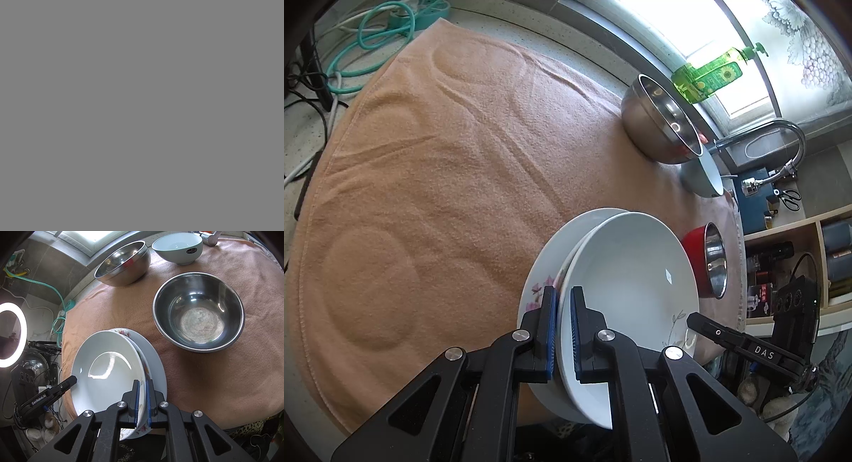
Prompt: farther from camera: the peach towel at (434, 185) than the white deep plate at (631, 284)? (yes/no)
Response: no

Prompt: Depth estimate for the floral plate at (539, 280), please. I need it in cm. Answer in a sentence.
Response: In camera coordinates, the floral plate at (539, 280) has a depth of 14.2 cm.

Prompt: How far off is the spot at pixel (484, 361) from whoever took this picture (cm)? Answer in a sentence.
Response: The photo places the spot at pixel (484, 361) at a depth of 6.9 cm.

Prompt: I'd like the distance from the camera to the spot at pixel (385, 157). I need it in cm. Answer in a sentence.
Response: Seen from the camera, the spot at pixel (385, 157) lies at a depth of 11.7 cm.

